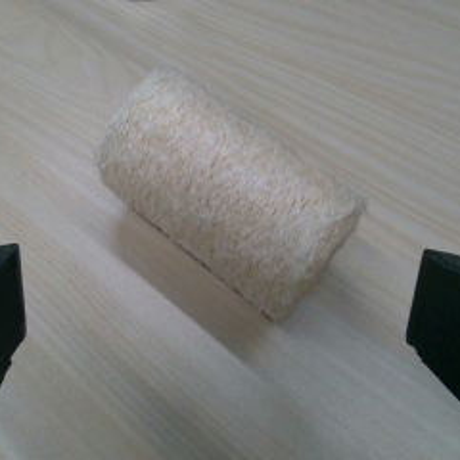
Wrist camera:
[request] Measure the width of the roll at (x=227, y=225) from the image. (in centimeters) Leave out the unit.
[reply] 4.4
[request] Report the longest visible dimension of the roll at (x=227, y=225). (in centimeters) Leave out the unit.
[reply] 7.7
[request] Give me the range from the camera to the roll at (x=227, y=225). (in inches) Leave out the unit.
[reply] 4.8
